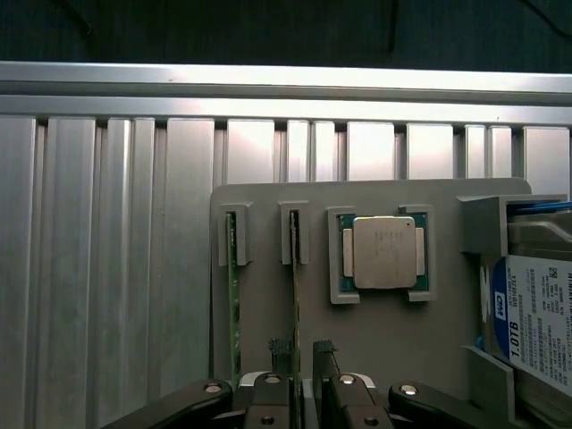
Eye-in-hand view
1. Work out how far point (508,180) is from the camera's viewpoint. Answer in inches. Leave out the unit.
9.1
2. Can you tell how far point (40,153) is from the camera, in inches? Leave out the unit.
9.2
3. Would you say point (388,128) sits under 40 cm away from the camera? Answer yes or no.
Yes
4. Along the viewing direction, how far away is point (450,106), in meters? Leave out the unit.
0.236
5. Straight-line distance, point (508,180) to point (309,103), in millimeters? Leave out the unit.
141
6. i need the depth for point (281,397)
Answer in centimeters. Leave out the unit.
9.7
